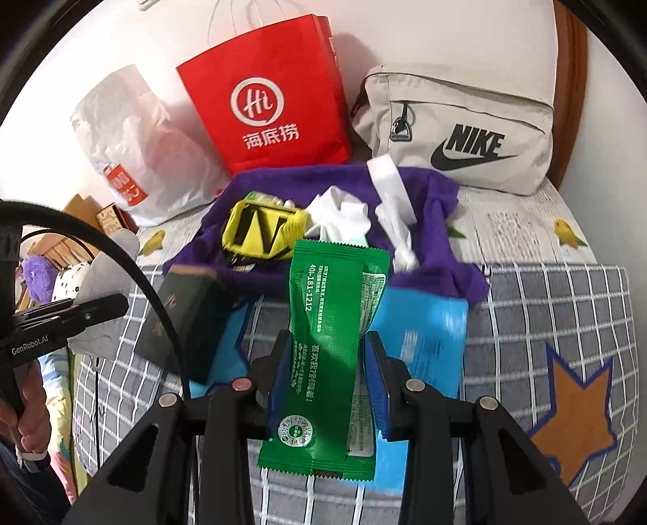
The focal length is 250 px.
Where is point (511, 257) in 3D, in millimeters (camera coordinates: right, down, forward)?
(230, -21, 252)

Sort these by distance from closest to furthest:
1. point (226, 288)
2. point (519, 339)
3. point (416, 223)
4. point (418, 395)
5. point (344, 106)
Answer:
point (418, 395), point (519, 339), point (226, 288), point (416, 223), point (344, 106)

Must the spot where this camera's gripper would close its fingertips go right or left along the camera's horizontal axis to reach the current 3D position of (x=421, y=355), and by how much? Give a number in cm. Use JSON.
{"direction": "right", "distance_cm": 6.5}

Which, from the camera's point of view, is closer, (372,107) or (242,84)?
(242,84)

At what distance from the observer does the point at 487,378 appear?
0.185m

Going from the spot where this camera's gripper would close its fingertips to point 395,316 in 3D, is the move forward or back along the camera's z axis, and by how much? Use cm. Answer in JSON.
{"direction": "forward", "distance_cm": 5.5}

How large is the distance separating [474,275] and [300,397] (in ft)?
0.718

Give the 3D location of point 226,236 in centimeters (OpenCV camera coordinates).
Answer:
(-13.1, -4.9, 29.8)

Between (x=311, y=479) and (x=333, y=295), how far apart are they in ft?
0.573

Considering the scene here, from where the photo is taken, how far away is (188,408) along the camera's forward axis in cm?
6.8

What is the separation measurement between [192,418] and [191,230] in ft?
1.356

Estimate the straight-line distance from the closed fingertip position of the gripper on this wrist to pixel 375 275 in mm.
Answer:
44

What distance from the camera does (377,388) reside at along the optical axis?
86mm

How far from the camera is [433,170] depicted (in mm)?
313

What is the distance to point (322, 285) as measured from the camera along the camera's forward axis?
129 millimetres

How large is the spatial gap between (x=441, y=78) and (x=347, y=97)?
18.6 cm

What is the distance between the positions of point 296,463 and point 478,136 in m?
0.403

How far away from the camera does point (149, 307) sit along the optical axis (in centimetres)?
31.0

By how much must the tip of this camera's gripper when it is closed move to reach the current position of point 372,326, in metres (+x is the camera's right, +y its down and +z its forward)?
(0.032, 0.003, 0.055)

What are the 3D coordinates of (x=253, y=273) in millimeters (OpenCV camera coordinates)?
(-80, -1, 259)

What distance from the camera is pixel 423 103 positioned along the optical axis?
271mm

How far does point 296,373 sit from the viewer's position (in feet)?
0.367

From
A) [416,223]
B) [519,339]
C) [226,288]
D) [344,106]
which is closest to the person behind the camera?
[519,339]

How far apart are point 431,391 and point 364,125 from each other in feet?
1.271

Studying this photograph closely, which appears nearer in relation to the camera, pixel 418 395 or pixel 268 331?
pixel 418 395

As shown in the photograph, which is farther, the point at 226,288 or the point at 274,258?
the point at 274,258

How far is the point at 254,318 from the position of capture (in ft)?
0.888
